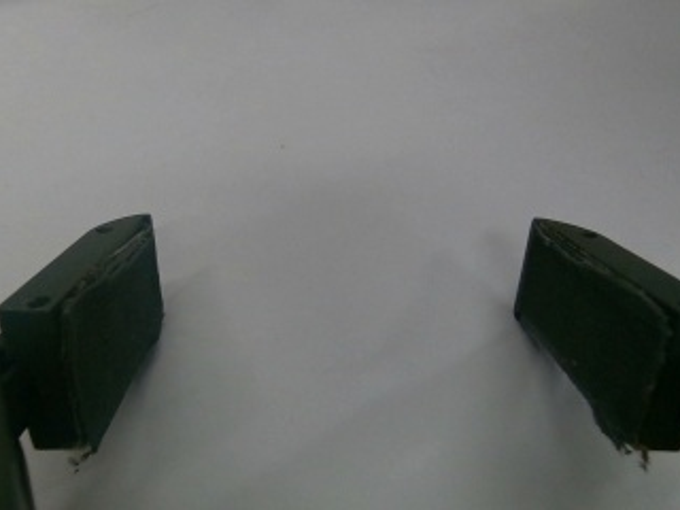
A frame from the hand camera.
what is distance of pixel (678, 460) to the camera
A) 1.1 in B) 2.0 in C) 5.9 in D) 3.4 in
D) 3.4 in
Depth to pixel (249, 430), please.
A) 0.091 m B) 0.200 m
A) 0.091 m
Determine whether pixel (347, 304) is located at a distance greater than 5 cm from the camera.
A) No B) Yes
B) Yes
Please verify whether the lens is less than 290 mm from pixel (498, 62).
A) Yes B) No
A) Yes
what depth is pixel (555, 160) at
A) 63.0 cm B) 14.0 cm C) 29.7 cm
B) 14.0 cm
